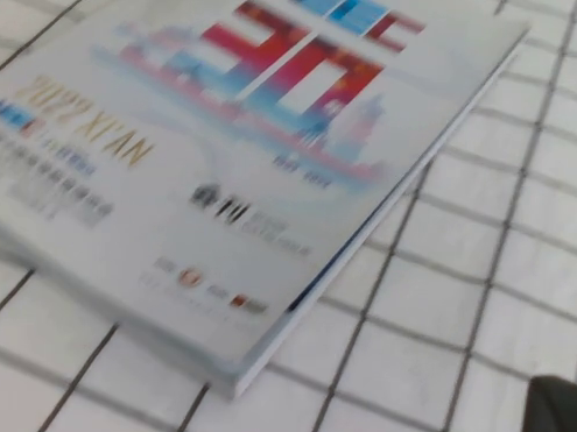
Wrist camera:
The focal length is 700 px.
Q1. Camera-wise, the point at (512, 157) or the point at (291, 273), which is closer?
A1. The point at (291, 273)

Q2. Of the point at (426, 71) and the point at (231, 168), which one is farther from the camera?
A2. The point at (426, 71)

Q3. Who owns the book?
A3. Can't tell from the photo.

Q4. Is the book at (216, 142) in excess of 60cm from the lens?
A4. No

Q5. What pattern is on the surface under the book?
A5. A grid of dark lines on white.

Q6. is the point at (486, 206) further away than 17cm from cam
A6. Yes

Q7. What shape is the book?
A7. Rectangular.

